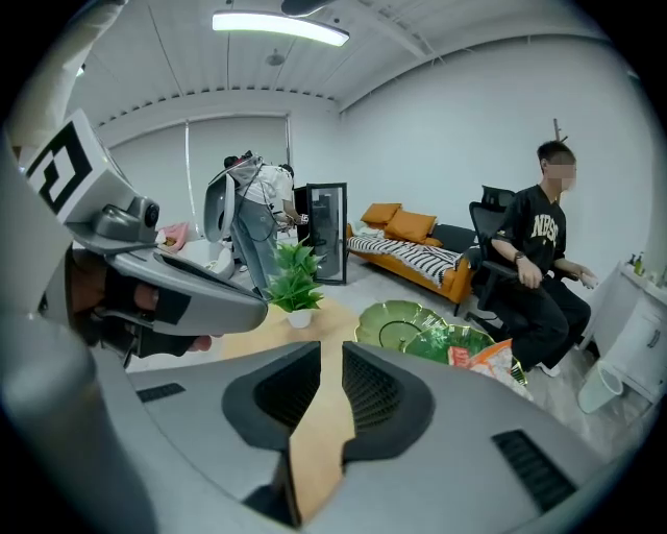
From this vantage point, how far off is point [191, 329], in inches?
approx. 3 inches

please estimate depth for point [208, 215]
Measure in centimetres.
approx. 92 centimetres

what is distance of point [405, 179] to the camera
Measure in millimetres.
approx. 1818 millimetres

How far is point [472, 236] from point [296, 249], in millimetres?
approx. 1742 millimetres

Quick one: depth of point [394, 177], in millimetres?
approx. 1951 millimetres

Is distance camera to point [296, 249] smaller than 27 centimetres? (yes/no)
no

